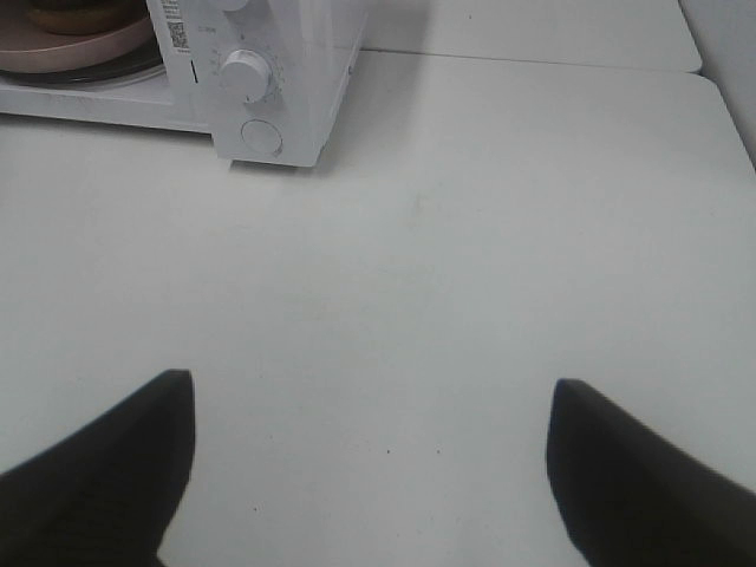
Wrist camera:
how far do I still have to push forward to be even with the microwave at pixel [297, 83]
38.8 cm.
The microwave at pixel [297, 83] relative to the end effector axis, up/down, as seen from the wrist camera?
Up 3.7 cm.
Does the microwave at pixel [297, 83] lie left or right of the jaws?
Left.
